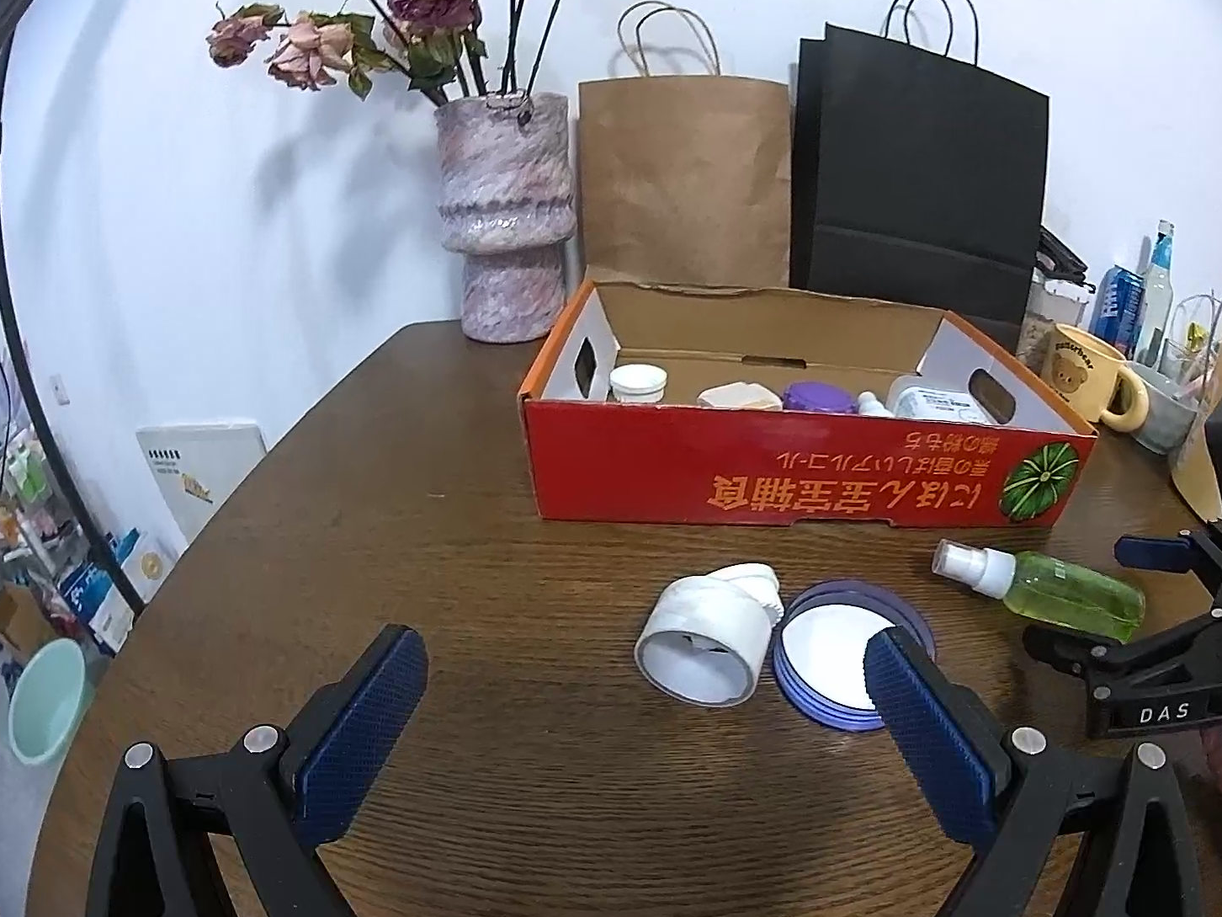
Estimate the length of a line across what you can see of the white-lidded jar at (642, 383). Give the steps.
Real span: about 3.9 cm
Edges: (610, 383), (666, 383)
Span in pixels = 666 - 610 = 56 px
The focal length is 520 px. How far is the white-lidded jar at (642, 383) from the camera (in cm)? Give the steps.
Depth = focal length * real span / span in pixels = 520 * 3.9 / 56 = 36.2 cm
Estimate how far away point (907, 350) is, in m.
0.424
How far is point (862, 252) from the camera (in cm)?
40.9
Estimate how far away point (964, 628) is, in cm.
20.1
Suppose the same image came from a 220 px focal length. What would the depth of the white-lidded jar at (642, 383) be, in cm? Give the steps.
Depth = focal length * real span / span in pixels = 220 * 3.9 / 56 = 15.3 cm
